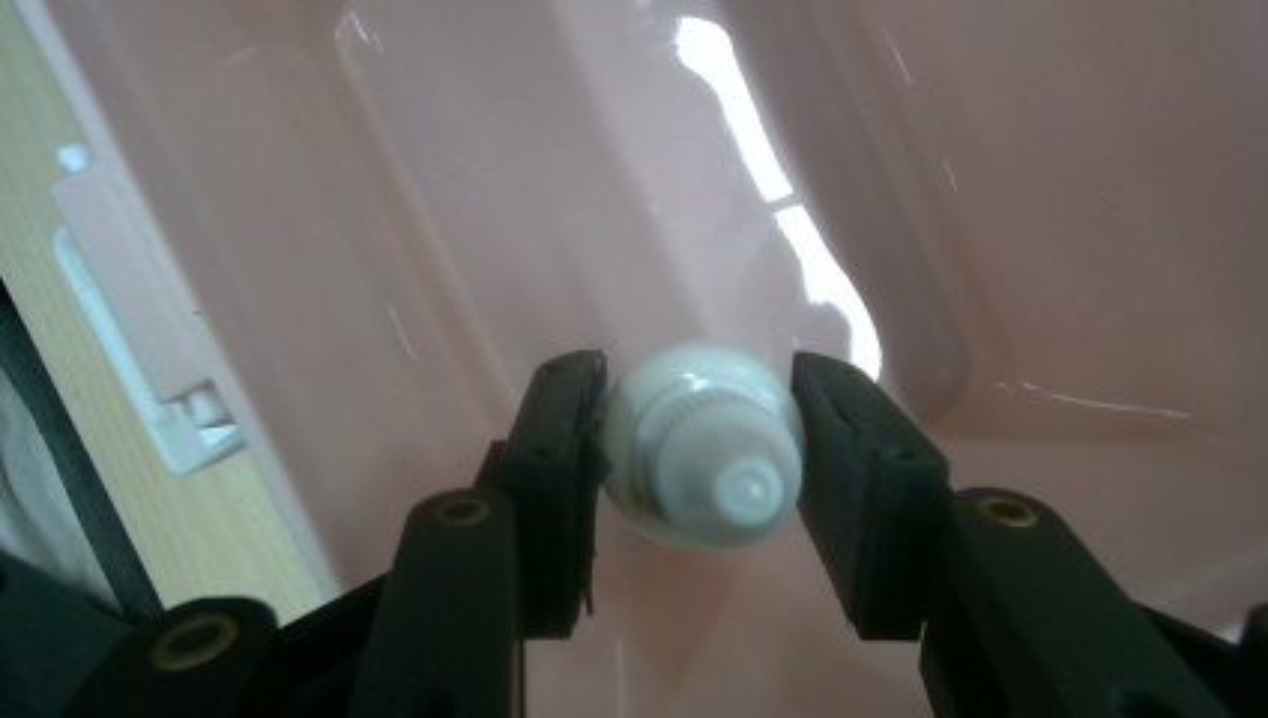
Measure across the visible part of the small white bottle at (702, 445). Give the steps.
Physical size ≈ 2.9 cm
Endpoints: (702, 342), (702, 545)
Apparent size = 545 - 342 = 203 px
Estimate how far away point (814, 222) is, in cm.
20.9
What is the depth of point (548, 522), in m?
0.07
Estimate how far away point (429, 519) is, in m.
0.07
